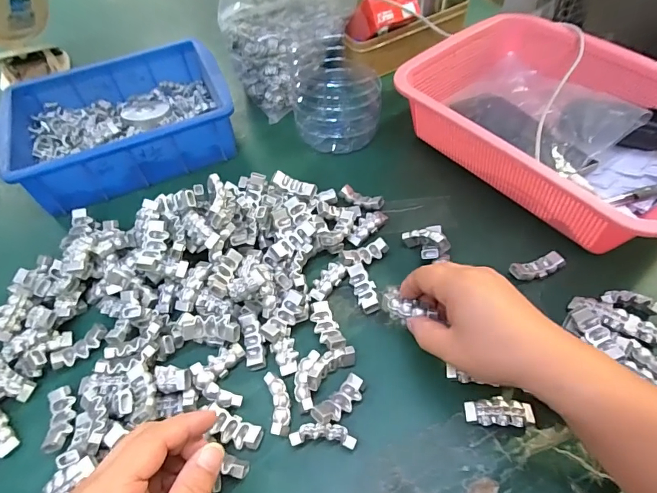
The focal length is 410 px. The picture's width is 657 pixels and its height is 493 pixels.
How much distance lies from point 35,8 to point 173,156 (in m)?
0.35

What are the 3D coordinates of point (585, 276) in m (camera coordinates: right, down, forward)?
(0.237, 0.028, 0.384)

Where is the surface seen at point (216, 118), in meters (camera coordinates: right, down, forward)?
(-0.122, -0.139, 0.446)

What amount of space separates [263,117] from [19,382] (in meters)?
0.39

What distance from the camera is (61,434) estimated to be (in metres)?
0.31

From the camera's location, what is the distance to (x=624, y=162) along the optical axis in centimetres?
42.8

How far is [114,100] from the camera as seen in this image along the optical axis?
21.19 inches

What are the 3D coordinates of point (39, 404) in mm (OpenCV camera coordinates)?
(-235, 129, 333)

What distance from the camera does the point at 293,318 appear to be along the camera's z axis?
351 millimetres

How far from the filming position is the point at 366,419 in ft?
1.04

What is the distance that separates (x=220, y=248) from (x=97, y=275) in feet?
0.38

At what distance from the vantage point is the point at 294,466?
300 mm

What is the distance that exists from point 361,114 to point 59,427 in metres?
0.42

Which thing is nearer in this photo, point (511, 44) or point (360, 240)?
point (360, 240)

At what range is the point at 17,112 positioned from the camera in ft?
1.62

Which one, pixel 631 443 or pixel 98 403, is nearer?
pixel 631 443

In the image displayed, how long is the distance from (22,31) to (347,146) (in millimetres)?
502

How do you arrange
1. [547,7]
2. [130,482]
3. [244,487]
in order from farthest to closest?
[547,7] → [244,487] → [130,482]

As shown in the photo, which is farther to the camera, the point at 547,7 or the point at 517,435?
the point at 547,7

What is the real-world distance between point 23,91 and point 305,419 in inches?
20.03

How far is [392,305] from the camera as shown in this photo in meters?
0.34

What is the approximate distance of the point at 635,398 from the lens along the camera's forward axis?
0.740 ft

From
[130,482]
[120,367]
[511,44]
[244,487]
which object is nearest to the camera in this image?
[130,482]
